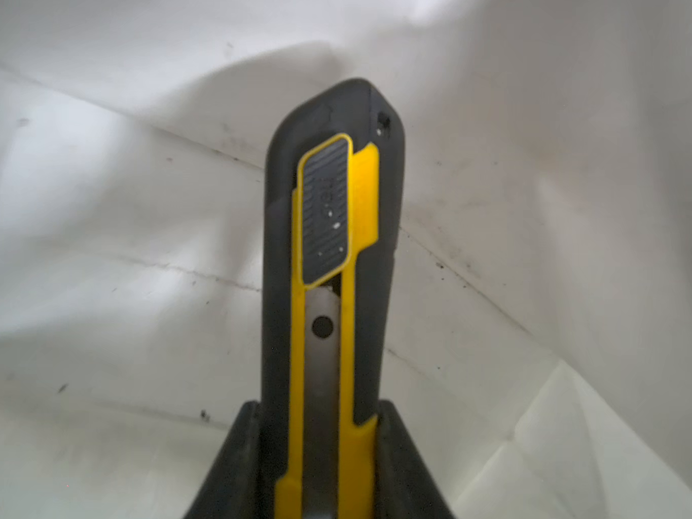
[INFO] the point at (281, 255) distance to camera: 7.5 centimetres
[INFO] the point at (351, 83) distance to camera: 7.8 centimetres
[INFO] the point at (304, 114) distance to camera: 7.7 centimetres
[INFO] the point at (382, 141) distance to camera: 7.7 centimetres
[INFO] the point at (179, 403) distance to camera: 17.1 centimetres
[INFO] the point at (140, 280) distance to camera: 16.0 centimetres
